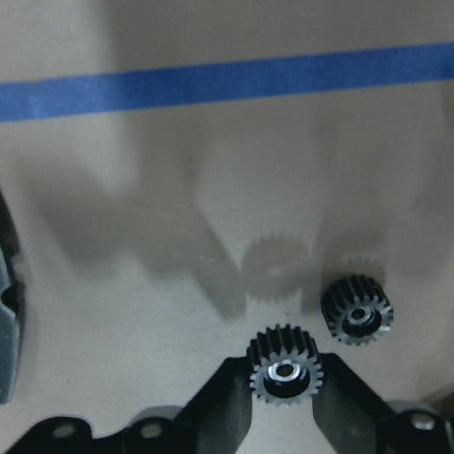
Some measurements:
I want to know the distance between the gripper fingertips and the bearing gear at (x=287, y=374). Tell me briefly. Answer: The distance separating the bearing gear at (x=287, y=374) from the fingertips is 1.8 cm.
